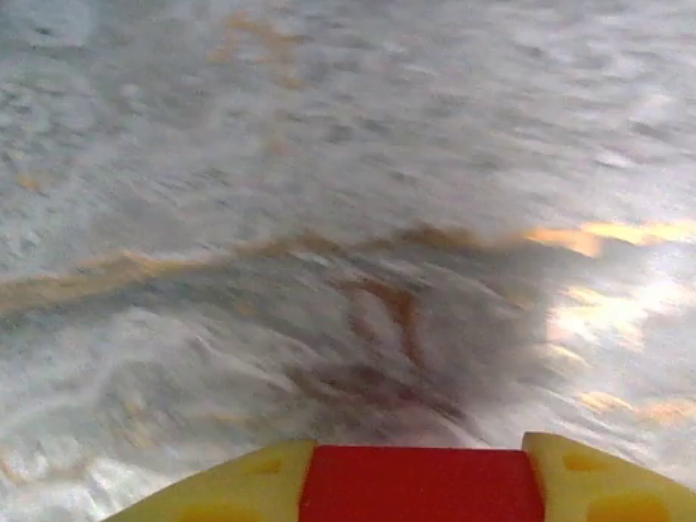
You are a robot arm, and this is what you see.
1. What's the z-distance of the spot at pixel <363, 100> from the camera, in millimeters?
Depth: 83 mm.
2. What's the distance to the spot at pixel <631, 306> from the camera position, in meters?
0.094 m.
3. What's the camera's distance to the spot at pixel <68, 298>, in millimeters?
About 97 mm from the camera.
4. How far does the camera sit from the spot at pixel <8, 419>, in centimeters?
Somewhere near 10.6 cm.
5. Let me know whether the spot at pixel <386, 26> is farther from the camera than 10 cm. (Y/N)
N
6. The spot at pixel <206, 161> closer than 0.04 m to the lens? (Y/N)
N
